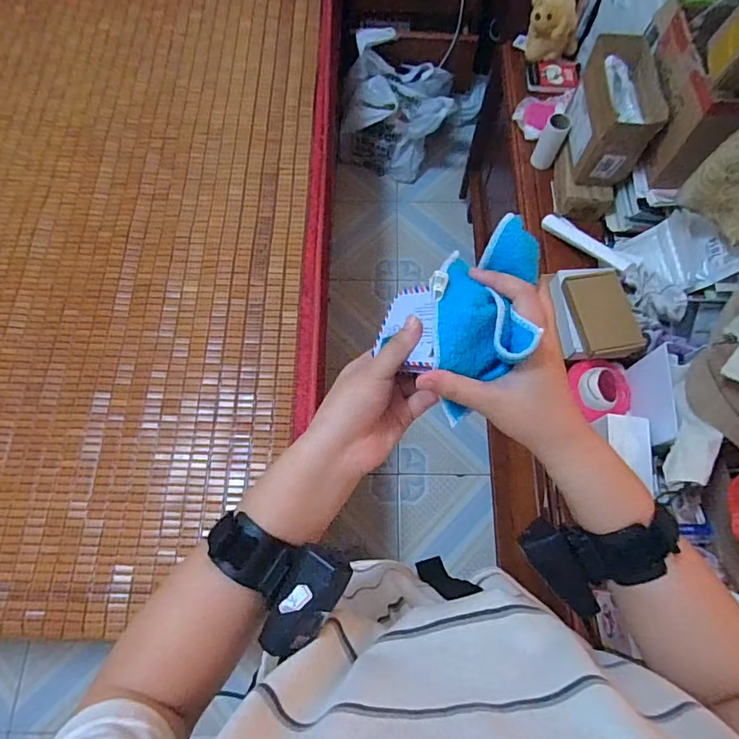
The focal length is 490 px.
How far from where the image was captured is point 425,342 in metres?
0.362

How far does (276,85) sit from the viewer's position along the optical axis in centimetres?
119.8

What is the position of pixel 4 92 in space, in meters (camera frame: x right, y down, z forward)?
(-0.885, -0.671, 1.201)

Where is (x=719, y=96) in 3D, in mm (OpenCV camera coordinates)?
(496, -387, 701)

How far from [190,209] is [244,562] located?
93.4cm

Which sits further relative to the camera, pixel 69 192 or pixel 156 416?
pixel 69 192

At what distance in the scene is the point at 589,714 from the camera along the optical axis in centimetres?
23.6

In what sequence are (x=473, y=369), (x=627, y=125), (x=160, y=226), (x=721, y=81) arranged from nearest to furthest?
1. (x=473, y=369)
2. (x=721, y=81)
3. (x=627, y=125)
4. (x=160, y=226)

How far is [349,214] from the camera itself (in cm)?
178.3

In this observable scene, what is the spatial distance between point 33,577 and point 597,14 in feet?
4.967

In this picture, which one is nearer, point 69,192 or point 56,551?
point 56,551

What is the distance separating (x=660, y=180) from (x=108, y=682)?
98.2cm

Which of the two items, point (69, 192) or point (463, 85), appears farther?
point (463, 85)

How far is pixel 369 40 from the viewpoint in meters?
1.501

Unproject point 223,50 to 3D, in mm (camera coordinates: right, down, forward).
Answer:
(-365, -798, 1239)

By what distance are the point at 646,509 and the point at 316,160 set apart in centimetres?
101.2

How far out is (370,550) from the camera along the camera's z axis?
128.8 cm

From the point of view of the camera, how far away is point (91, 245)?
1.033 metres

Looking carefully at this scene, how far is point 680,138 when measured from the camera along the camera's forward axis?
0.775 m

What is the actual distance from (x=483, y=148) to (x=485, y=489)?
3.142 ft

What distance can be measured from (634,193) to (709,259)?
19.6cm

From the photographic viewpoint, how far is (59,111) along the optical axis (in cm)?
117.9

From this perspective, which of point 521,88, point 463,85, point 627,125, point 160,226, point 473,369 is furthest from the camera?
point 463,85
